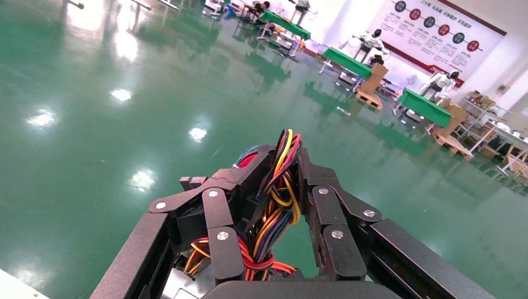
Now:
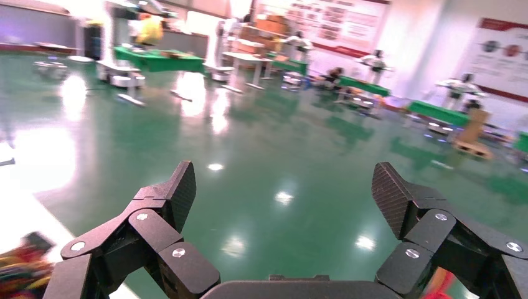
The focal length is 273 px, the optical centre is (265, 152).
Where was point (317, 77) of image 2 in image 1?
[241, 7]
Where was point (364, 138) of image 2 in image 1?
[281, 79]
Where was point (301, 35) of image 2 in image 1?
out of view
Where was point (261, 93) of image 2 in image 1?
[176, 13]
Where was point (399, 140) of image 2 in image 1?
[312, 85]
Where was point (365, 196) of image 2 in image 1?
[273, 135]
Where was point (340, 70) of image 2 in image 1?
[268, 5]
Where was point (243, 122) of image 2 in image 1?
[154, 45]
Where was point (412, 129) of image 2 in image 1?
[325, 75]
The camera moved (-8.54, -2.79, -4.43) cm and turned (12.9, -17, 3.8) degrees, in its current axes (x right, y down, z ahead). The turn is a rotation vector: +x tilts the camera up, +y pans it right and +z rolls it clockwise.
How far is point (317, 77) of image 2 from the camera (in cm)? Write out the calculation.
Same point in image 1: (241, 7)
Lens distortion: small
With the camera's turn undone = (241, 7) rotated by (-12.9, 17, -3.8) degrees = (315, 77)
Disparity in x = 315 - 317 = -2 px, too small to triangulate
Estimated depth: about 849.0 cm
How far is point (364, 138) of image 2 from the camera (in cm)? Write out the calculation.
Same point in image 1: (281, 79)
Lens distortion: small
With the camera's turn undone = (281, 79) rotated by (-12.9, 17, -3.8) degrees = (361, 136)
Disparity in x = 361 - 364 = -3 px, too small to triangulate
Estimated depth: about 459.1 cm
